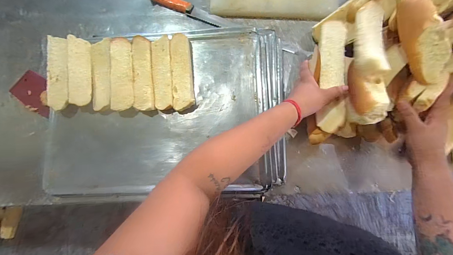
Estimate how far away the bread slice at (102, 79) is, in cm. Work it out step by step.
Endpoints: (100, 40), (100, 110)
Physical size ~ 15.0 cm
Size in pixels = 110 - 40 = 70 px
Focal length ~ 200 px
Distance from the camera = focal length * physical size / size in pixels = 200 * 15.0 / 70 = 42.9 cm
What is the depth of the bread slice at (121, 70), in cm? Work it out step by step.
Endpoints: (120, 37), (121, 110)
Physical size ~ 15.6 cm
Size in pixels = sqrt((121 - 120)**2 + (110 - 37)**2) = 73 px
Distance from the camera = focal length * physical size / size in pixels = 200 * 15.6 / 73 = 42.7 cm
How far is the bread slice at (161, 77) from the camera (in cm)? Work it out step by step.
Endpoints: (159, 38), (164, 109)
Physical size ~ 15.3 cm
Size in pixels = sqrt((164 - 159)**2 + (109 - 38)**2) = 71 px
Distance from the camera = focal length * physical size / size in pixels = 200 * 15.3 / 71 = 43.1 cm
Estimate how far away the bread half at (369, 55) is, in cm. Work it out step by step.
Endpoints: (369, 1), (369, 124)
Physical size ~ 20.7 cm
Size in pixels = 124 - 1 = 123 px
Distance from the camera = focal length * physical size / size in pixels = 200 * 20.7 / 123 = 33.7 cm
